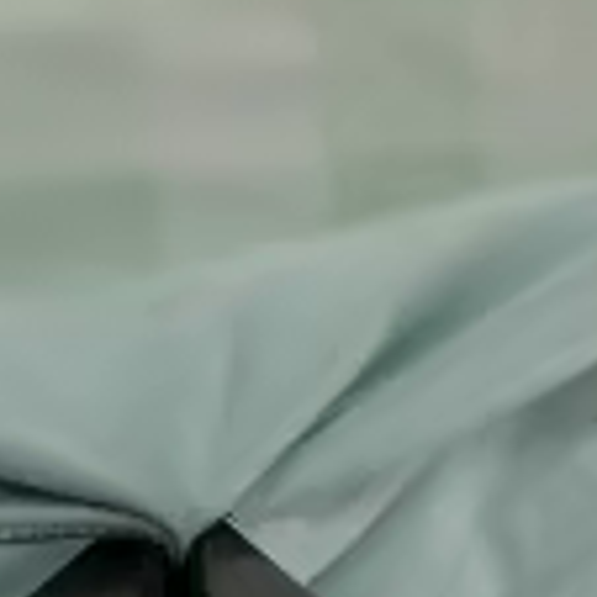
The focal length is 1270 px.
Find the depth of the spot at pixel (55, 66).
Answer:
25.9 centimetres
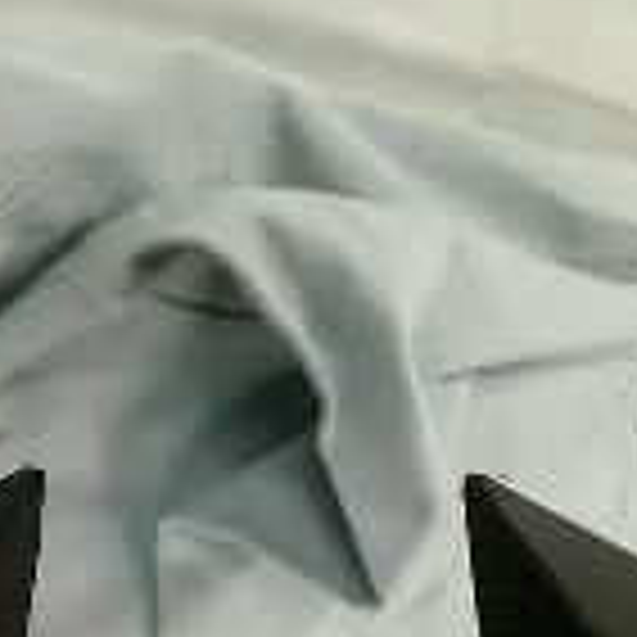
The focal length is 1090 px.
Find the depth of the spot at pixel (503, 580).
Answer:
10.9 centimetres
